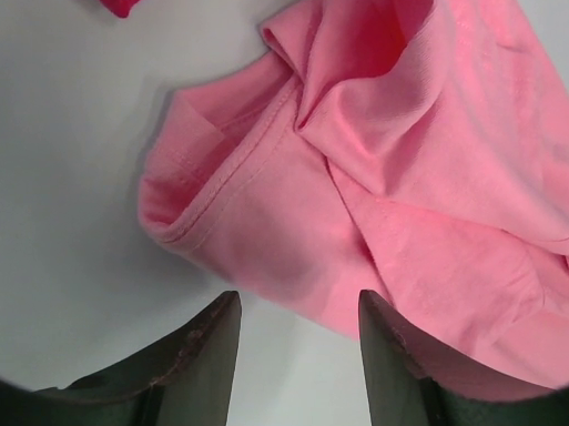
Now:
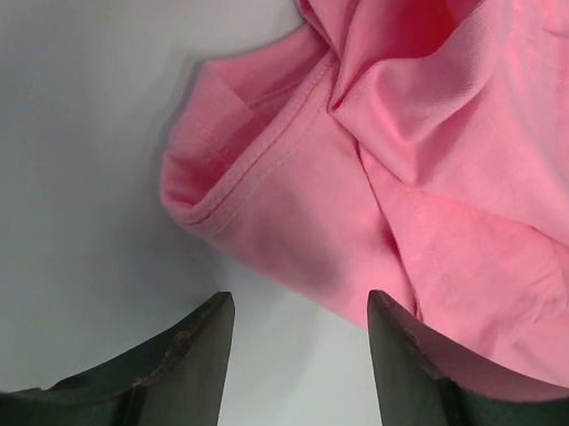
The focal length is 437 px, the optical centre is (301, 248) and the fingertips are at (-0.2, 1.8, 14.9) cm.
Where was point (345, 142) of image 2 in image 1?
[314, 159]
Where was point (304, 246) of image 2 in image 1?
[279, 259]
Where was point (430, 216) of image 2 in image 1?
[402, 224]
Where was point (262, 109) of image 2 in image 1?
[232, 131]
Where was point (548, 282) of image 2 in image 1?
[523, 282]
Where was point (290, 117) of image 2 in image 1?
[257, 137]
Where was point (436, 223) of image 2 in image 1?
[408, 230]
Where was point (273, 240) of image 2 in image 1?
[249, 253]
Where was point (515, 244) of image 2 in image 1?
[487, 247]
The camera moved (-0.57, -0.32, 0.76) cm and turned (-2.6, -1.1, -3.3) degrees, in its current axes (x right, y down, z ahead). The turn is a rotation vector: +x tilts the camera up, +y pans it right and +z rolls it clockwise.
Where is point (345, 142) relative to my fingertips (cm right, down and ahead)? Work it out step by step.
Match in image 1: (314, 159)
Lens distortion: small
With the camera's turn undone = (314, 159) rotated by (2.6, 1.1, 3.3) degrees = (328, 139)
Disparity in x = 328 - 345 = -17 px
Pixels from centre = 328 - 301 = 27 px
Depth = (focal length * move right - pixels from centre * move ahead) / disparity = (437 * (-0.57) - 27 * 0.76) / (-17) = (-249.09 - 20.52) / (-17) = -269.61 / (-17) = 15.9 cm
Right of the camera = (x - centre x) * depth / focal length = (345 - 301) * 15.9 / 437 = 1.6 cm
Down from the camera = (y - centre y) * depth / focal length = (142 - 248) * 15.9 / 437 = -3.9 cm
Offset = (right, down, depth) - fingertips = (1.6, -3.9, 15.9) - (-0.2, 1.8, 14.9) = (1.8, -5.7, 1.0) cm
Would the fingertips close on that exact spot? no
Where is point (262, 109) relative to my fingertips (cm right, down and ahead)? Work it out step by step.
Match in image 1: (232, 131)
Lens distortion: small
With the camera's turn undone = (232, 131) rotated by (2.6, 1.1, 3.3) degrees = (247, 106)
Disparity in x = 247 - 262 = -15 px
Pixels from centre = 247 - 301 = -54 px
Depth = (focal length * move right - pixels from centre * move ahead) / disparity = (437 * (-0.57) - (-54) * 0.76) / (-15) = (-249.09 - (-41.04)) / (-15) = -208.05 / (-15) = 13.9 cm
Right of the camera = (x - centre x) * depth / focal length = (262 - 301) * 13.9 / 437 = -1.2 cm
Down from the camera = (y - centre y) * depth / focal length = (109 - 248) * 13.9 / 437 = -4.4 cm
Offset = (right, down, depth) - fingertips = (-1.2, -4.4, 13.9) - (-0.2, 1.8, 14.9) = (-1.0, -6.2, -1.0) cm
Would the fingertips close on that exact spot? no
